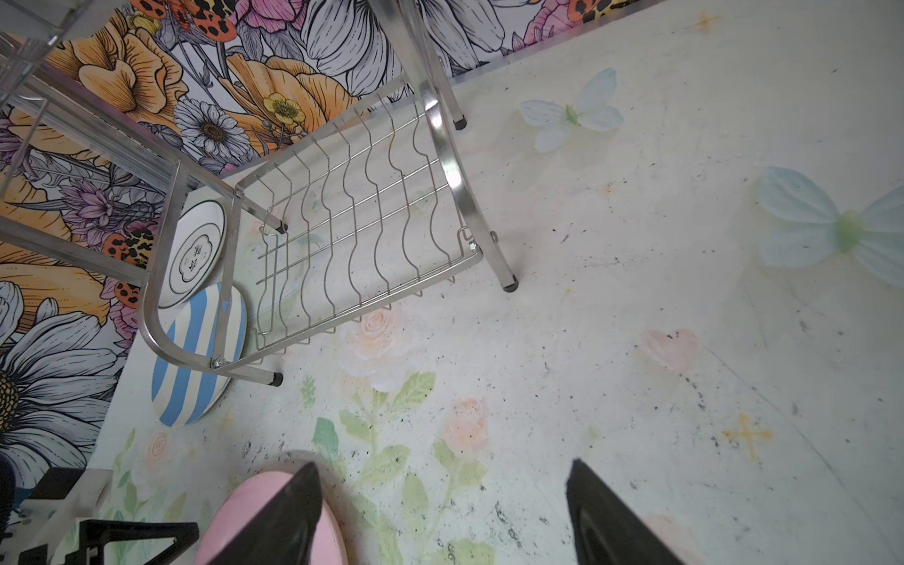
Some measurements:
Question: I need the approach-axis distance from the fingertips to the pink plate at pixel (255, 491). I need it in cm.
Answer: 15 centimetres along the approach axis.

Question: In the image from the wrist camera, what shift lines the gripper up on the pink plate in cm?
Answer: Adjust 20 centimetres to the left and 23 centimetres down.

